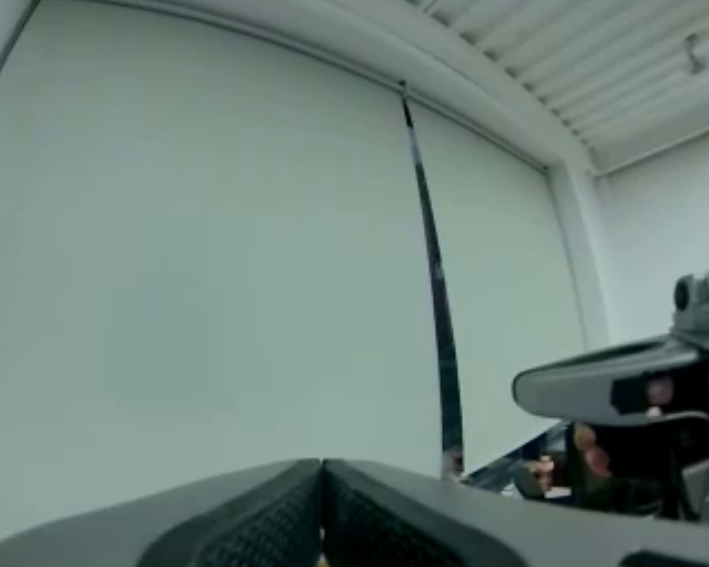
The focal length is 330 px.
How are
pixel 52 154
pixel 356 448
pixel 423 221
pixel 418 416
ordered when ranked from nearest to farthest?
pixel 52 154, pixel 356 448, pixel 418 416, pixel 423 221

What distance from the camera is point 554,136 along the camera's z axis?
250.4cm

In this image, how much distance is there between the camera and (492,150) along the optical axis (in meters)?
2.220

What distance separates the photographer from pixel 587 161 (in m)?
2.973

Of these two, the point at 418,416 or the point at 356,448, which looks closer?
the point at 356,448

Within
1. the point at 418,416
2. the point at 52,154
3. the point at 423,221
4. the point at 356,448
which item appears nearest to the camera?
the point at 52,154

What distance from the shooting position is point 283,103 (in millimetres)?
1235

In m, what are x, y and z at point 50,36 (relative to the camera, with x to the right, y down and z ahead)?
(-1.014, -0.870, 0.716)

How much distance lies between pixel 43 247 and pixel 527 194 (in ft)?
9.168

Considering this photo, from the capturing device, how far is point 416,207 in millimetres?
1551

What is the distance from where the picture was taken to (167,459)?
71.6 cm

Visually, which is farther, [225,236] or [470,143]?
[470,143]

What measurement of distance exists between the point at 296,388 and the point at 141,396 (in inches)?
17.89

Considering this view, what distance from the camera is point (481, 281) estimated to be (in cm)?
170.8

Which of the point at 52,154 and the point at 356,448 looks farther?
the point at 356,448

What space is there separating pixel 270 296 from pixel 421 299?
2.259ft

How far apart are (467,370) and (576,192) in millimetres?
2168

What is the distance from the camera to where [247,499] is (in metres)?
0.073

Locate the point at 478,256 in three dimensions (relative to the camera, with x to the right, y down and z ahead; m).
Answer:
(0.663, -0.142, 1.748)

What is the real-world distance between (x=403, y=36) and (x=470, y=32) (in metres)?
0.596

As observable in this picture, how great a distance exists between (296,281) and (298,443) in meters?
0.518

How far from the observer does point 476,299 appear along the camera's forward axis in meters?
1.644

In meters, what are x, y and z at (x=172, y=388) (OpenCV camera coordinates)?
(-0.470, 0.275, 0.770)
